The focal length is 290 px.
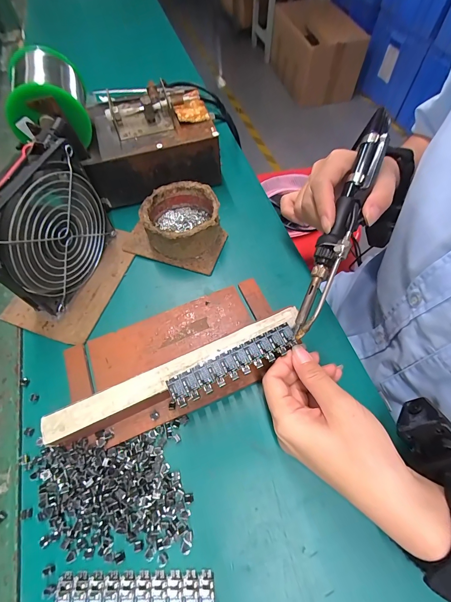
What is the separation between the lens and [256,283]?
307 millimetres

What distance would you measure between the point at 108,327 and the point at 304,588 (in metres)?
0.257

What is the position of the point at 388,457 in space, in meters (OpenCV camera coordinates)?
(0.097, 0.094, 0.174)

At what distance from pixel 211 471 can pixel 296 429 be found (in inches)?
3.42

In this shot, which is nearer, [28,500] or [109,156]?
[28,500]

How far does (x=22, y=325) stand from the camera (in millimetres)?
296

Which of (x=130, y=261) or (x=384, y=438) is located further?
(x=130, y=261)

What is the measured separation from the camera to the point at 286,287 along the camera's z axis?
30.9 cm

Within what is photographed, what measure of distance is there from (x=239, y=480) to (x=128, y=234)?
0.281 metres

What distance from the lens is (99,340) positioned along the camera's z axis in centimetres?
28.3

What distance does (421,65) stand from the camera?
1460 millimetres

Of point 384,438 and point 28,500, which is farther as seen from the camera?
point 28,500

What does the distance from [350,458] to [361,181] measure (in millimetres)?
208

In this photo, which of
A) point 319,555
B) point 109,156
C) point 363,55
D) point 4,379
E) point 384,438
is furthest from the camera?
point 363,55

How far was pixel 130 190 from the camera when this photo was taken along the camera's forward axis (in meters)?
0.354

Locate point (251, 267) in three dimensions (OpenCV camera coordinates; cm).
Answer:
(2.8, -3.7, 32.3)

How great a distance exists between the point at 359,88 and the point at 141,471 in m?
2.273

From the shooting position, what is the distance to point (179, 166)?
34.5 cm

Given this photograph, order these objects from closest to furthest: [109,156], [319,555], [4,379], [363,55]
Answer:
[319,555], [4,379], [109,156], [363,55]

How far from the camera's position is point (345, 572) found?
0.201m

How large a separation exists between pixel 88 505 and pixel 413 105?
7.095 feet

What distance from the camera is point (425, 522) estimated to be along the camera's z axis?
160 millimetres

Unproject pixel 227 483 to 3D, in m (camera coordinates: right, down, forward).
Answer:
(0.002, 0.143, 0.228)
